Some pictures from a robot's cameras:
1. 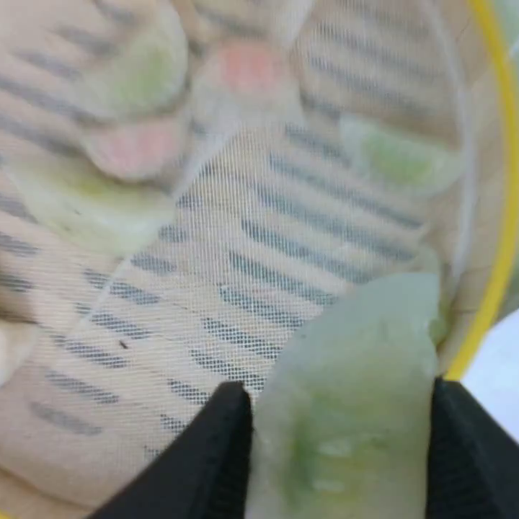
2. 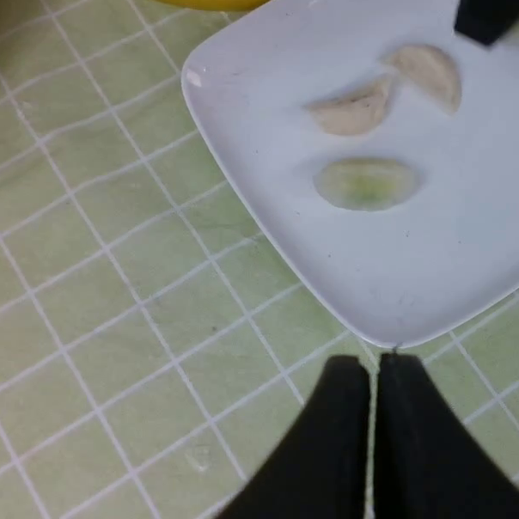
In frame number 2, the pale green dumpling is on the right.
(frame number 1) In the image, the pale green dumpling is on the left.
